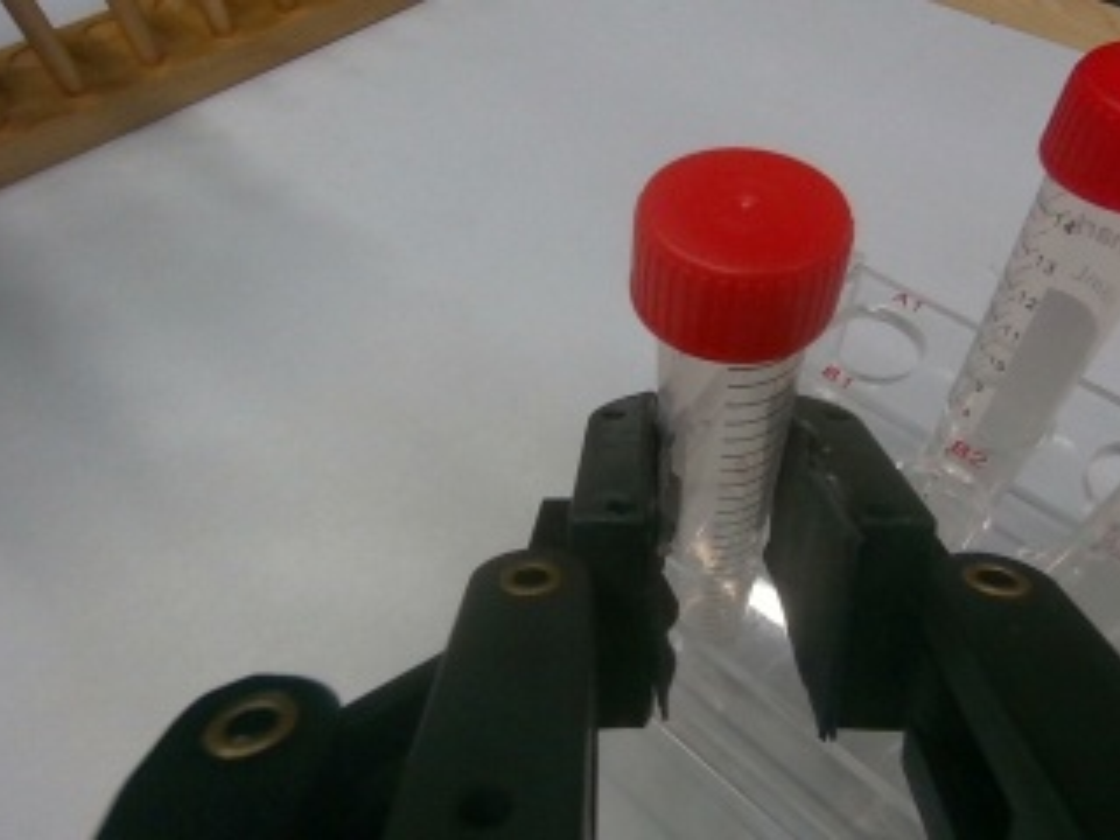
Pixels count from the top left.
- Identify whichever of the wooden tube rack and the red cap seen at (743, 229) lies farther from the camera.
- the wooden tube rack
